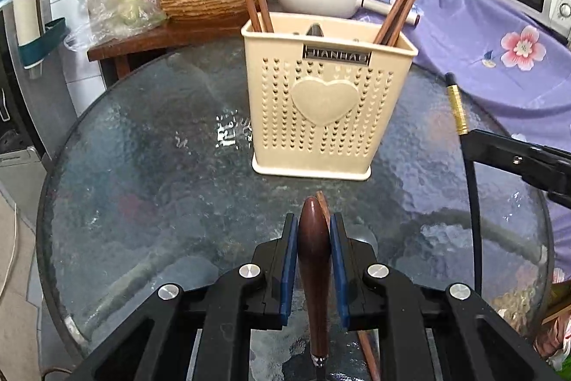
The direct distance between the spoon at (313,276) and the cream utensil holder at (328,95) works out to 15.0 centimetres.
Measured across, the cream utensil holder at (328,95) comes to 12.9 centimetres.
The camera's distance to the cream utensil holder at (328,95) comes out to 22.3 centimetres.
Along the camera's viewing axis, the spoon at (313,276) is 11.7 centimetres out.
